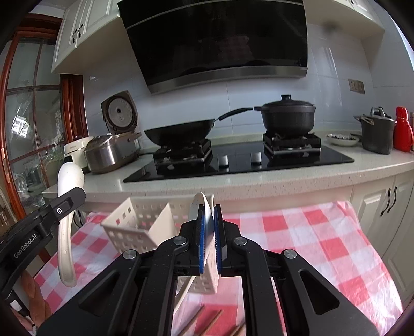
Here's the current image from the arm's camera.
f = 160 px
Which object lies further away from the lens, the red-and-white checked cloth @ (311,233) or the surface at (203,108)?
The surface at (203,108).
What's the depth to the surface at (99,56)? Roughly is fine.
That's 0.81 m.
From the camera's viewpoint, is the surface at (261,233) closer in than the surface at (239,162)?
yep
what depth is the surface at (276,265) at
Roughly is fine.
It's roughly 0.07 m from the lens.
For the log: distance between the surface at (99,56) and the red-and-white checked cloth @ (311,233)? Roughly is fine.
1.63 m or so.
How far is the surface at (328,236) from where the picture was taken? Roughly is fine.
I'd say 0.25 m.
